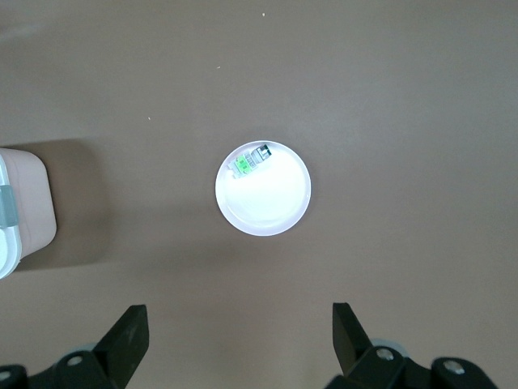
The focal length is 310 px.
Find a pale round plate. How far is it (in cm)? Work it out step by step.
Position in the image: (263, 203)
Endpoints: (215, 188), (310, 188)
Size in the image = 310 - 215 = 95 px
Actual size ~ 18.4 cm
Distance from the camera = focal length * actual size / size in the image = 310 * 18.4 / 95 = 60.0 cm
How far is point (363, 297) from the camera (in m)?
0.639
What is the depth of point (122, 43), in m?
0.595
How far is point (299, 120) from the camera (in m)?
0.603
